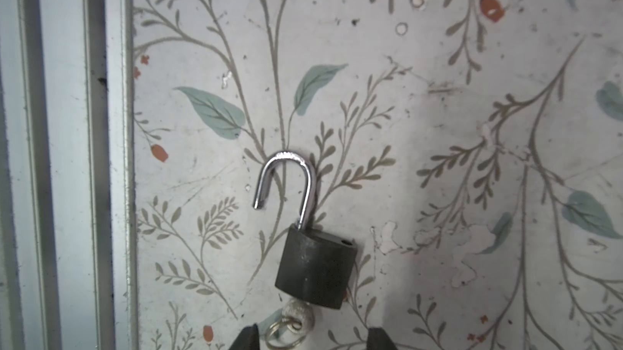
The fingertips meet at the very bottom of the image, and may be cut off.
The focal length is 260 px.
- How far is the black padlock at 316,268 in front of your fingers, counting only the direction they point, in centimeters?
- ~2.5 centimeters
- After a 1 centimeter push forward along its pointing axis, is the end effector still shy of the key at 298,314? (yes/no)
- yes
